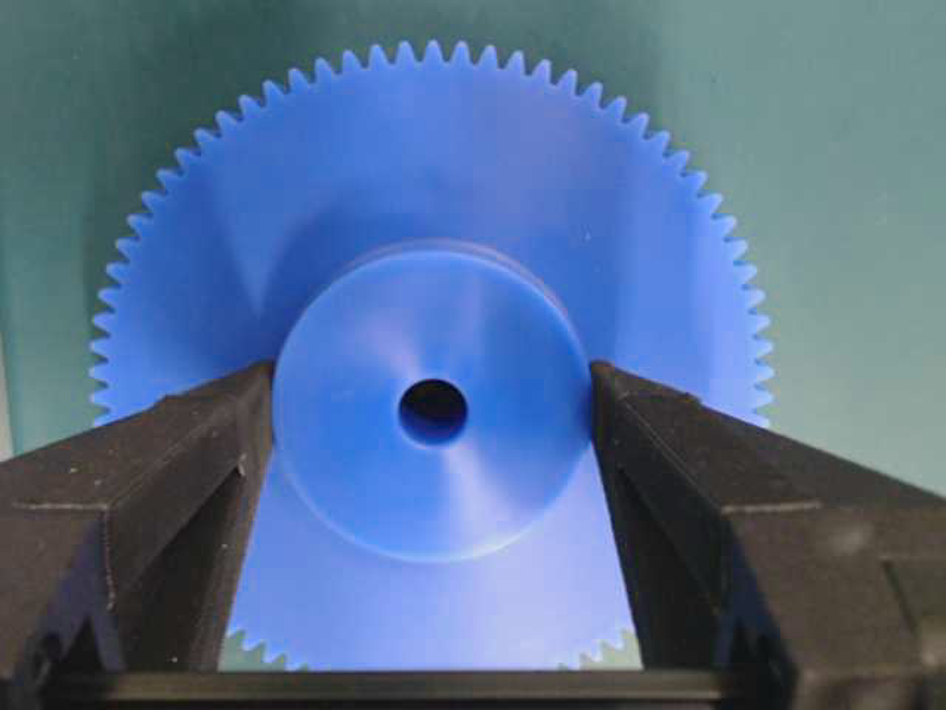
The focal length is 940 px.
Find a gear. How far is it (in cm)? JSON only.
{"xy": [438, 232], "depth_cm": 15.7}
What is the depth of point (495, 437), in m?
0.16
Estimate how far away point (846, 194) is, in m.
0.18
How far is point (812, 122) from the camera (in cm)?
17.4
